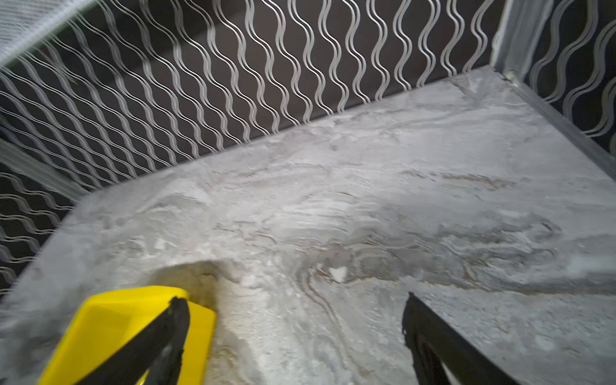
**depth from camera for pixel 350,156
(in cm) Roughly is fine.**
37

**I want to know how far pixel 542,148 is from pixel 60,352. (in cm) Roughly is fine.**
64

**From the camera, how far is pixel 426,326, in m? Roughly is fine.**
0.08

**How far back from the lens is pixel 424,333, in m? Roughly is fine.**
0.08

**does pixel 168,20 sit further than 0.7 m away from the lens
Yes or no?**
no

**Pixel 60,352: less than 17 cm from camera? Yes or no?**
no

